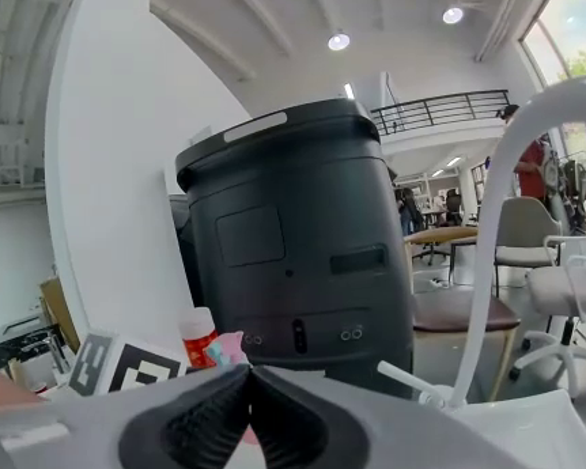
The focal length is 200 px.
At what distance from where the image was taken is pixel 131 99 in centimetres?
36.3

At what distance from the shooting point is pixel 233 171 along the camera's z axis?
456 mm

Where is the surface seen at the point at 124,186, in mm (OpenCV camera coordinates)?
(-334, -111, 331)

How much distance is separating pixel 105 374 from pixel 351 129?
1.734 feet

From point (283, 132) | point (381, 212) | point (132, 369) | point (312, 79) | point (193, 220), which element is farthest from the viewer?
point (312, 79)

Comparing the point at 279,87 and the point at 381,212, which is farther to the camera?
the point at 279,87

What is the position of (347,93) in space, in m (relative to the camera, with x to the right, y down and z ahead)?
(1.535, -3.686, 5.063)

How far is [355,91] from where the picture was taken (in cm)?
498.9

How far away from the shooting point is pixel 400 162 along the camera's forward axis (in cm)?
491.9

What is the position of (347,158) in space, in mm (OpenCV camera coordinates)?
(117, -160, 438)

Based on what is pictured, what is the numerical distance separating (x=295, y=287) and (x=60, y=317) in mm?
1390

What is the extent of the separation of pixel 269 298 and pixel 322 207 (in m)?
0.231

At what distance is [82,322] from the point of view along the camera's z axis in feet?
0.743

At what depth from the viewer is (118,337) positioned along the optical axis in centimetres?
9.8

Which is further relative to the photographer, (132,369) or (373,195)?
(373,195)

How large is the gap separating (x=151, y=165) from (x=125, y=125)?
0.111 meters

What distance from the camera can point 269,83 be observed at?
4.782 meters

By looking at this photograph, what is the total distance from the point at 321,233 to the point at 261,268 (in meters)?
0.151

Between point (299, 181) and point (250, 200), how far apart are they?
11.3 cm

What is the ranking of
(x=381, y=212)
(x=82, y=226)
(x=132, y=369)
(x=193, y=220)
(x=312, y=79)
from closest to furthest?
(x=132, y=369)
(x=82, y=226)
(x=381, y=212)
(x=193, y=220)
(x=312, y=79)

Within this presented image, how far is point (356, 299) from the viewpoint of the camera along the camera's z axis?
17.07 inches

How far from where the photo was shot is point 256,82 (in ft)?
15.468

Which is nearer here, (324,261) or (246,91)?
(324,261)
